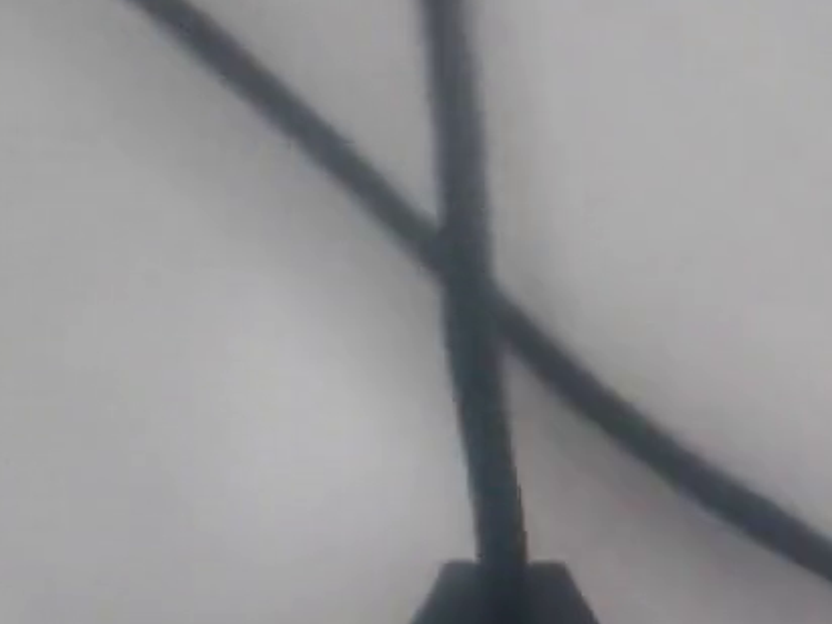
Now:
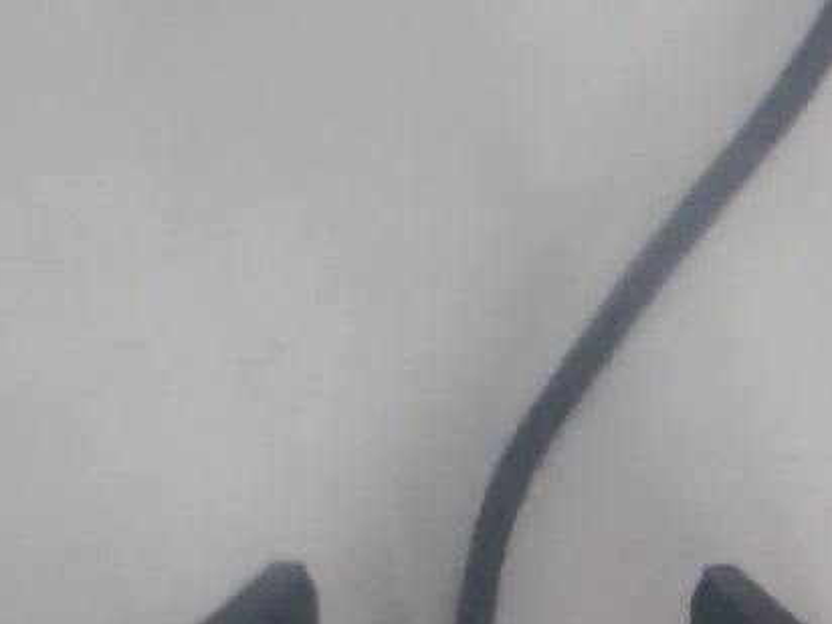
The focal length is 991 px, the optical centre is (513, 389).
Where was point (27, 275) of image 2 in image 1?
out of view
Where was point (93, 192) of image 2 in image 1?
out of view
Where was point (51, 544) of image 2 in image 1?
out of view
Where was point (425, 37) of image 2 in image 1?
out of view
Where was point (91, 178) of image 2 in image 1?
out of view
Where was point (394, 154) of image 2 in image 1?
out of view
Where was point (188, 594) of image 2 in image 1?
out of view
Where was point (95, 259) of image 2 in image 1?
out of view
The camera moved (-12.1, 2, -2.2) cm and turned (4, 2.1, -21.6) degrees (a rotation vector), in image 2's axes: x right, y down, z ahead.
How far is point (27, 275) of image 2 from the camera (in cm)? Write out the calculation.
In image 1: out of view, so can't triangulate
Depth by eye ≈ 17.2 cm
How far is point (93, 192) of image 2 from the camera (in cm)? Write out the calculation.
In image 1: out of view, so can't triangulate
Depth by eye ≈ 17.4 cm
